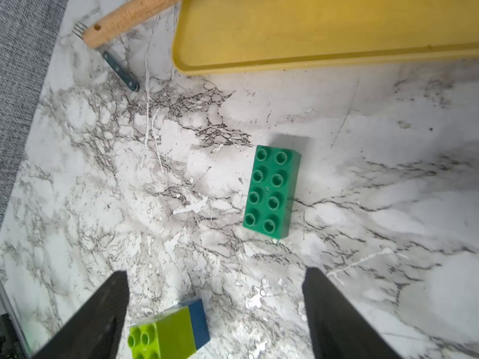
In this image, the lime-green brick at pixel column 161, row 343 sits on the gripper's left.
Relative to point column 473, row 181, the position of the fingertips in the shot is lower.
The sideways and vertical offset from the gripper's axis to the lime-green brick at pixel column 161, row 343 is 3.9 cm left and 11.1 cm down.
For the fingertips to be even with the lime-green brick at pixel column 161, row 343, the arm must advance 3.6 cm.
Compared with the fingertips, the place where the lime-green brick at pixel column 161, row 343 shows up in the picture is lower.
